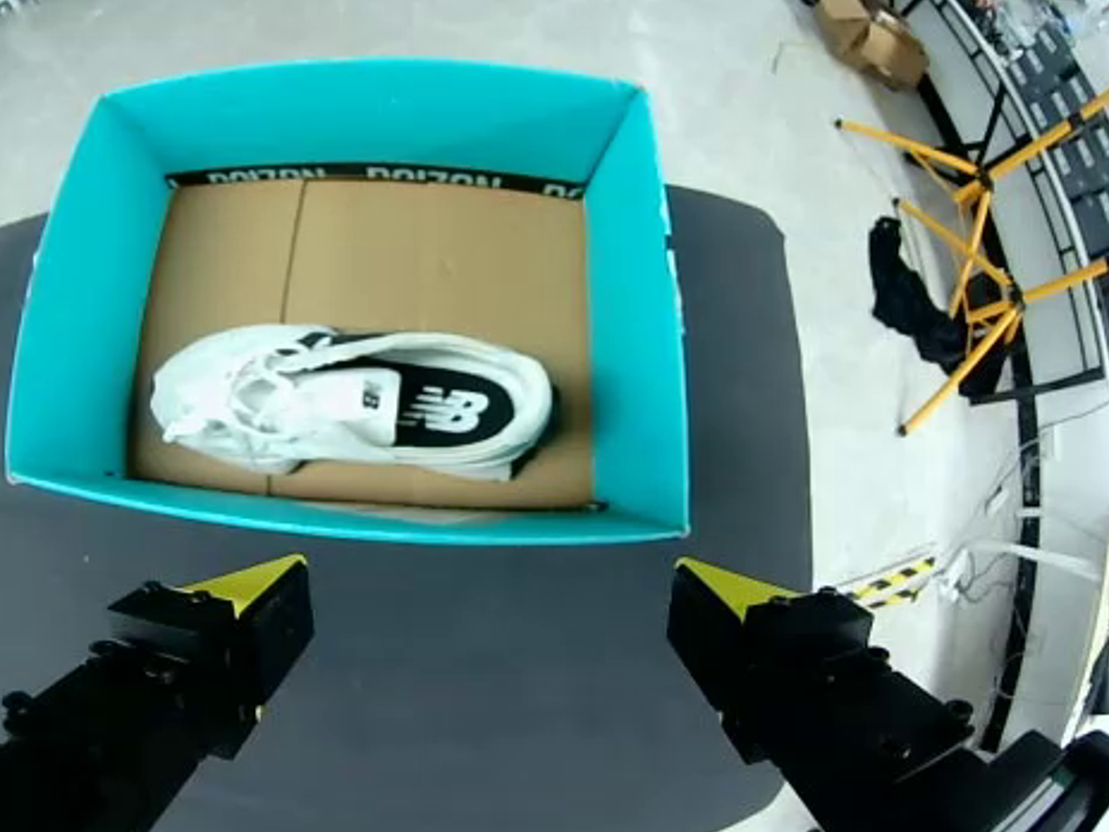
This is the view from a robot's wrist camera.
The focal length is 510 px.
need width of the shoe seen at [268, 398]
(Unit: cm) 7.7 centimetres wide.
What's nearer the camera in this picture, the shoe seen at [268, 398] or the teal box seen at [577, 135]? The shoe is in front.
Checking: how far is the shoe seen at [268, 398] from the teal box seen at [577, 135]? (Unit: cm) They're about 28.7 centimetres apart.
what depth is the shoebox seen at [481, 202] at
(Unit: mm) I'd say 417 millimetres.
